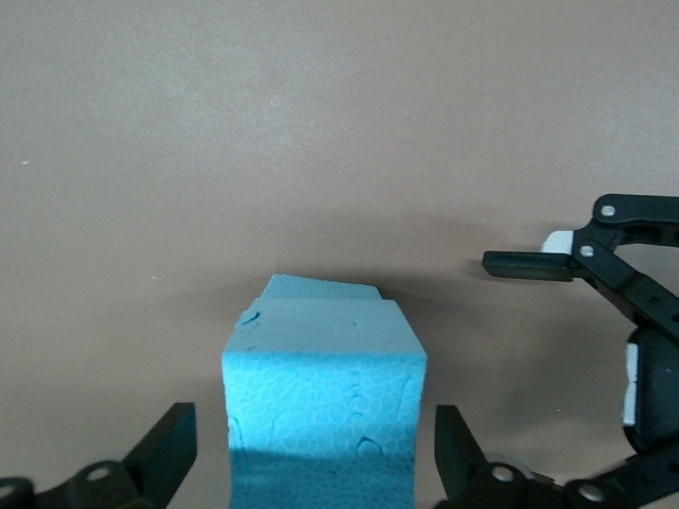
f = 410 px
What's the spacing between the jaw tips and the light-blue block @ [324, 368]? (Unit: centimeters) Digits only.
5.2
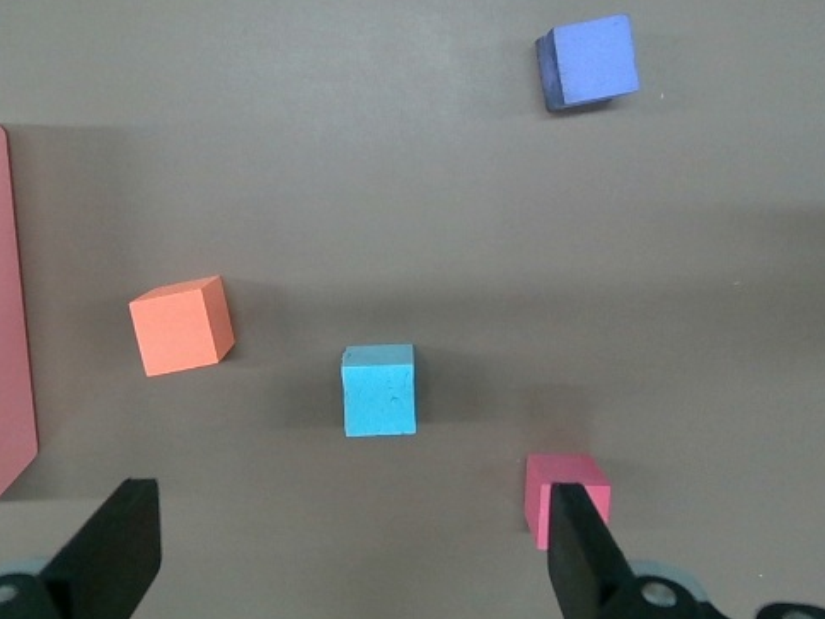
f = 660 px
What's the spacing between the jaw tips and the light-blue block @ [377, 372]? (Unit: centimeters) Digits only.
36.3
